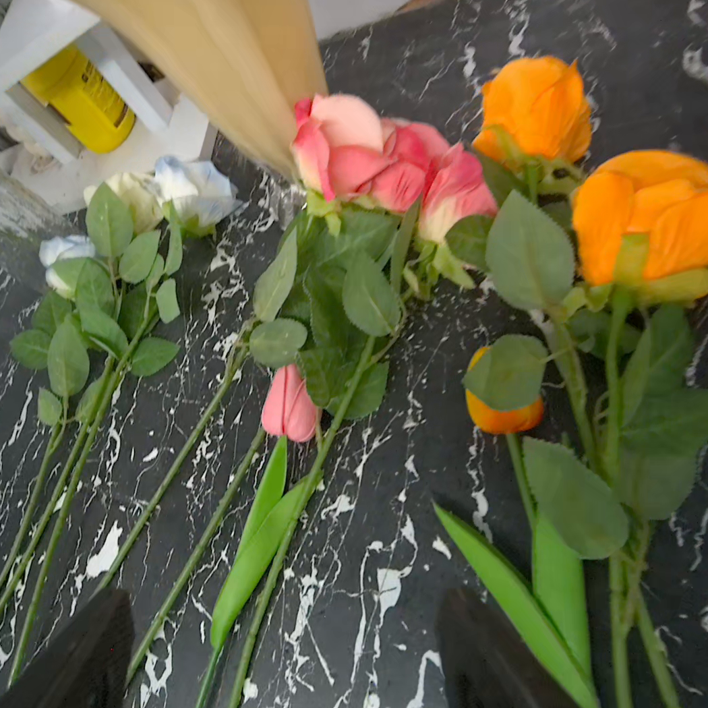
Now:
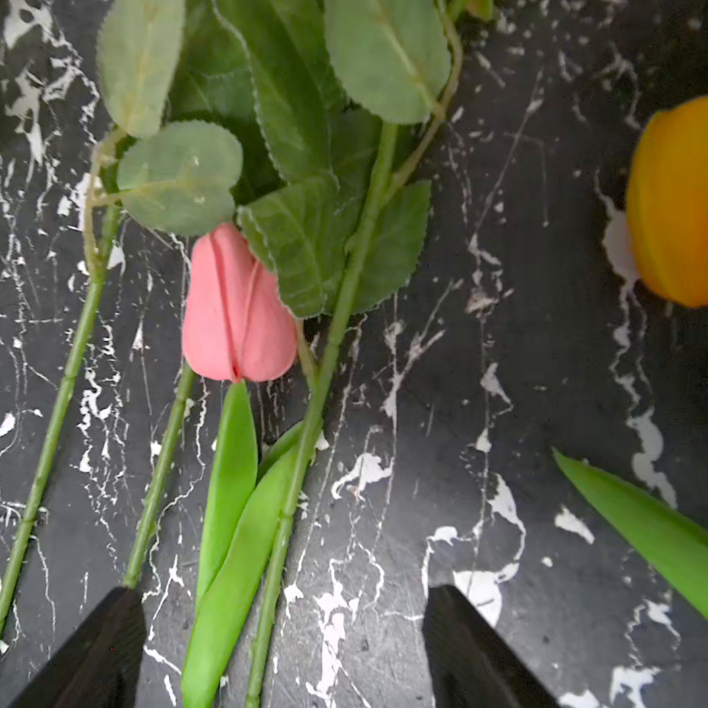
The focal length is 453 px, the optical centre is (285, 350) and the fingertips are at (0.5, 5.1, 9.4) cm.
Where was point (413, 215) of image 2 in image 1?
[381, 376]
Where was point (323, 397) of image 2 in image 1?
[324, 456]
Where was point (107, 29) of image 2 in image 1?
[262, 278]
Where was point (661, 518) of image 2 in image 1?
[483, 547]
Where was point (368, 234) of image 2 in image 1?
[356, 380]
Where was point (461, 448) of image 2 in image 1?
[391, 498]
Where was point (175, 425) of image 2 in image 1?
[245, 466]
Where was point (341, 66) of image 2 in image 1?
[348, 310]
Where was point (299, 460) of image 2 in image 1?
[306, 489]
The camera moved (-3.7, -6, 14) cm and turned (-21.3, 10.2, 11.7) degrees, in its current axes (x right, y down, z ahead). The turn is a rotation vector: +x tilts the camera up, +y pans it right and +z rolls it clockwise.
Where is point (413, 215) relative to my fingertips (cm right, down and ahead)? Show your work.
In image 1: (381, 376)
Lens distortion: small
Corrected for the turn = (381, 376) rotated by (21.3, -10.2, -11.7) degrees = (287, 192)
Disparity in x = 287 − 413 = -126 px
Pixels from centre = 287 − 285 = 2 px
Depth = (focal length × move right − pixels from centre × move ahead) / disparity = (453 × (-3.7) − 2 × 14) / (-126) = (-1676.1 − 28) / (-126) = -1704.1 / (-126) = 13.5 cm
Right of the camera ≈ 3.9 cm
Down from the camera ≈ -3.8 cm
From the fingertips = (right, down, depth) − fingertips = (3.9, -3.8, 13.5) − (0.5, 5.1, 9.4) = (3.4, -8.9, 4.1) cm
Is that point where the fingertips would close? no
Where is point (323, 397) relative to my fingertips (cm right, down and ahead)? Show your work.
In image 1: (324, 456)
Lens distortion: small, but non-square pixels can throw off triangulation
Depth ≈ 14.4 cm
Right of the camera = (x − centre x) × depth / focal length = (323 − 285) × 14.4 / 453 = 1.2 cm
Down from the camera = (y − centre y) × depth / focal length = (397 − 350) × 14.4 / 453 = 1.5 cm
From the fingertips = (right, down, depth) − fingertips = (1.2, 1.5, 14.4) − (0.5, 5.1, 9.4) = (0.7, -3.6, 5.0) cm
Is that point where the fingertips would close? no
